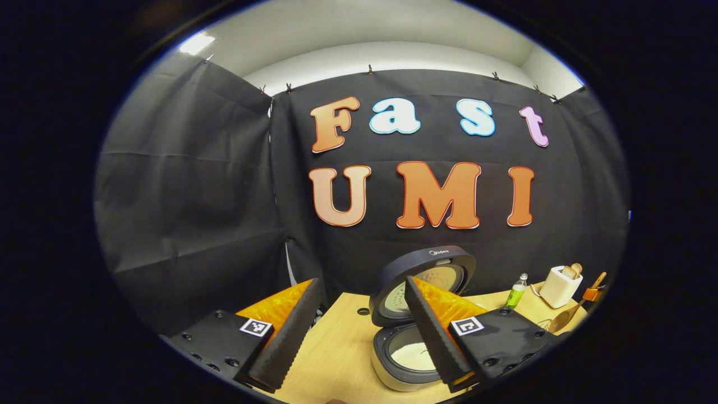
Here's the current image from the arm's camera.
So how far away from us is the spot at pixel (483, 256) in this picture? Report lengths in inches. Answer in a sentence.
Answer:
The camera is 25 in from the spot at pixel (483, 256).
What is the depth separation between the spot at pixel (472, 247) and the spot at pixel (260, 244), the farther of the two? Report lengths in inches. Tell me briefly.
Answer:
By about 4 in.
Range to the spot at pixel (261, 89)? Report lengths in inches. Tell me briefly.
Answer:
Estimated at 30 in.
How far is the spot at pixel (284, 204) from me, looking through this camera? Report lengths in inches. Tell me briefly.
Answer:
36 in, roughly.
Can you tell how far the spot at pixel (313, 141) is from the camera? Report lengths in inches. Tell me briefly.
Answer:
Roughly 33 in.
